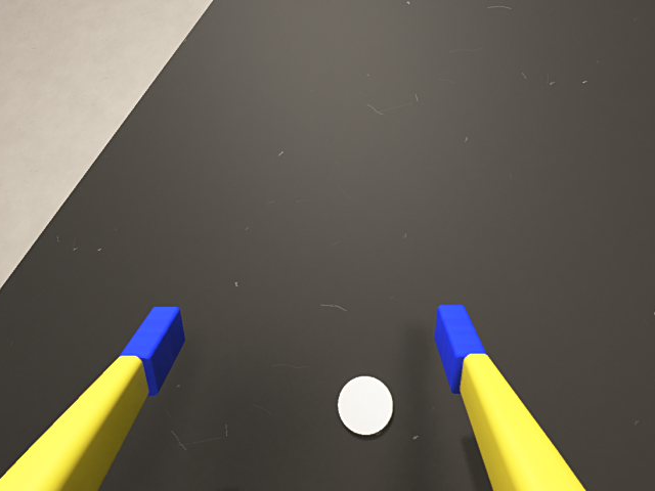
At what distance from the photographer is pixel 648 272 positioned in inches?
6.49

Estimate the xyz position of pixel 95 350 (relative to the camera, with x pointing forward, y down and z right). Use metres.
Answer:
(0.203, 0.046, -0.101)

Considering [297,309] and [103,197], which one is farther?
[103,197]

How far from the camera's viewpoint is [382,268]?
0.188m

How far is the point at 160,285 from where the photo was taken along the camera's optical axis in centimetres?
20.7

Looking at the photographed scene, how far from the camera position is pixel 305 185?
0.209 metres

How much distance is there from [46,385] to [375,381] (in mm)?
144

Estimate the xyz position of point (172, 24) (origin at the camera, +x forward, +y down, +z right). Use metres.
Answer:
(1.439, -0.689, -0.481)

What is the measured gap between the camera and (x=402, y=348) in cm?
17.5

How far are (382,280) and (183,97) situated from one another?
146 mm

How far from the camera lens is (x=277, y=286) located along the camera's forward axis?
7.67 inches

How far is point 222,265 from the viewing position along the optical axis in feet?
0.670

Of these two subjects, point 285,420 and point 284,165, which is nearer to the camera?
point 285,420

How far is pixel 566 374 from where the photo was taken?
16.0cm

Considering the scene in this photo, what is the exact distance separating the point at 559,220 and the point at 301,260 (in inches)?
4.18

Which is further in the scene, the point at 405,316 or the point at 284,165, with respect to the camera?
the point at 284,165

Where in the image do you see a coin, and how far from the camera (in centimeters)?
[365,405], 16.9 centimeters

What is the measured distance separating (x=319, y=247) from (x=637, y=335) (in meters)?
0.124
